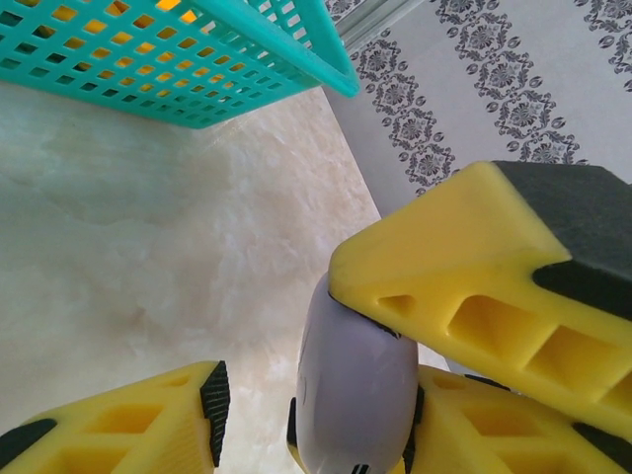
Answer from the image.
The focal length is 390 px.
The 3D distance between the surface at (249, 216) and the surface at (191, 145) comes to 6 cm.
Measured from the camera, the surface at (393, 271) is 7 cm away.
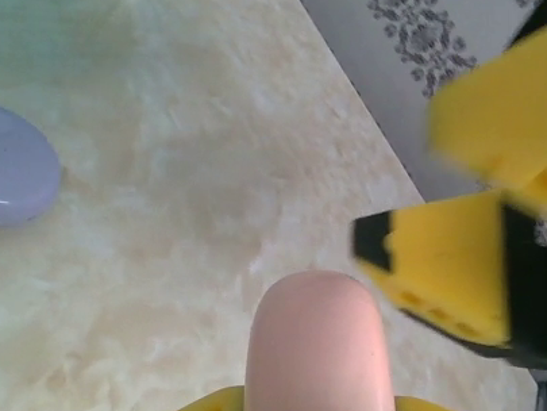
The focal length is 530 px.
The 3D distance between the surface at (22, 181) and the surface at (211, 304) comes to 11 cm.
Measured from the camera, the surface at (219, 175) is 33 cm away.
